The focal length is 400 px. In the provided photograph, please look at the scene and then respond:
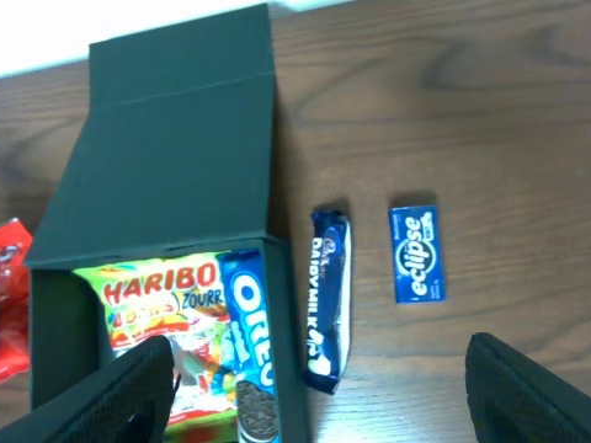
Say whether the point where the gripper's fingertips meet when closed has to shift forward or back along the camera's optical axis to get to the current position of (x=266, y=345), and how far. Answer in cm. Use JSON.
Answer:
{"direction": "forward", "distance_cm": 21.4}

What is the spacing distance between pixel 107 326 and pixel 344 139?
0.905 feet

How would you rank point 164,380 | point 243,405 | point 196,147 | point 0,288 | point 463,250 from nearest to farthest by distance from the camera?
point 164,380 → point 243,405 → point 463,250 → point 196,147 → point 0,288

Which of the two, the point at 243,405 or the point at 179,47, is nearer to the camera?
the point at 243,405

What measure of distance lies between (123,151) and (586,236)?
40.5 centimetres

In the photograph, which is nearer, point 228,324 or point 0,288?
point 228,324

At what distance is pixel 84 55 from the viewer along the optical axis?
1.459 ft

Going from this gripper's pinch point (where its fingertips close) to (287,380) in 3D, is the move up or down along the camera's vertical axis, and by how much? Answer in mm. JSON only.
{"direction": "down", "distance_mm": 83}

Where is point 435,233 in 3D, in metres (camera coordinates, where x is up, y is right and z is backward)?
(-0.009, 0.112, -0.315)

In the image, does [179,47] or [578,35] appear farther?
[179,47]

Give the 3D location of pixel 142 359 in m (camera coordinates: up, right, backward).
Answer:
(-0.028, -0.031, -0.083)

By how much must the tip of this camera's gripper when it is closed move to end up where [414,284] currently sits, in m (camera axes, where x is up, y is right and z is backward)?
(-0.016, 0.090, -0.218)

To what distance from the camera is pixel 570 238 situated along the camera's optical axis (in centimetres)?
31.2

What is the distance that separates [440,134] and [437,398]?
0.730 feet

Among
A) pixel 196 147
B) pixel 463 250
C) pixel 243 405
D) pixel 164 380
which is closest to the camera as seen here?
pixel 164 380

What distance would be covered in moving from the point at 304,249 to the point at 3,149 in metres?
0.354

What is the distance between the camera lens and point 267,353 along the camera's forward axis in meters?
0.307

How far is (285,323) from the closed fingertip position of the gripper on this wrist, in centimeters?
22.1

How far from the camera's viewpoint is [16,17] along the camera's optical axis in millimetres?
415

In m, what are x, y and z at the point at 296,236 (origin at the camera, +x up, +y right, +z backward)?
(-0.014, 0.001, -0.362)

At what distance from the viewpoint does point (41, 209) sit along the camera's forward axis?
42.6 cm

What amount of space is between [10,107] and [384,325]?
0.461m

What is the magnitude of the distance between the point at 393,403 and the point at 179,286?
206 millimetres

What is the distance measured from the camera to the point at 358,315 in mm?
341

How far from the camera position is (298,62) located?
0.385m

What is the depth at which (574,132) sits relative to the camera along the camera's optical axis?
322 mm

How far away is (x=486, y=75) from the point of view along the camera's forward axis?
1.128 ft
